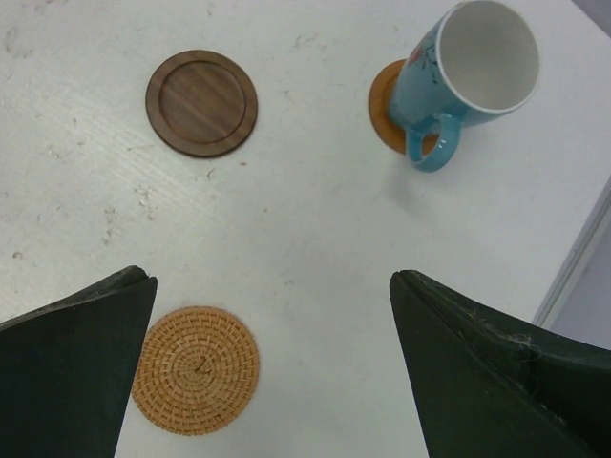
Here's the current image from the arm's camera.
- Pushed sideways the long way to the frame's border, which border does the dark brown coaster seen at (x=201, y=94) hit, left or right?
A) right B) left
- A
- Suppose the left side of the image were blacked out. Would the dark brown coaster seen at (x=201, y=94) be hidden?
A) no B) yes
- B
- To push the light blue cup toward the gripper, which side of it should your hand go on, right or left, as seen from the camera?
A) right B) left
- A
